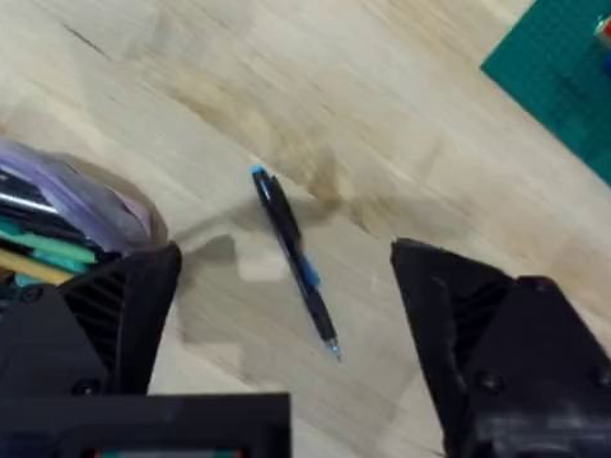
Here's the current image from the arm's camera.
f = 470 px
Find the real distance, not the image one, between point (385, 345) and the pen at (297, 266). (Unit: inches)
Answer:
about 3.4 inches
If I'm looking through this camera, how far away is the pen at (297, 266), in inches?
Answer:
about 12.7 inches
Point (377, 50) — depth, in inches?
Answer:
about 13.0 inches
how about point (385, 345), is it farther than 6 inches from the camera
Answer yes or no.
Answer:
yes
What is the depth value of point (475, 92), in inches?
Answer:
about 13.4 inches
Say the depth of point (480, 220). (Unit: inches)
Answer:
about 13.6 inches
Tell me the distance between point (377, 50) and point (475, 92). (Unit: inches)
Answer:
about 3.1 inches
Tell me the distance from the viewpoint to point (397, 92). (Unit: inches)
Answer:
about 13.1 inches
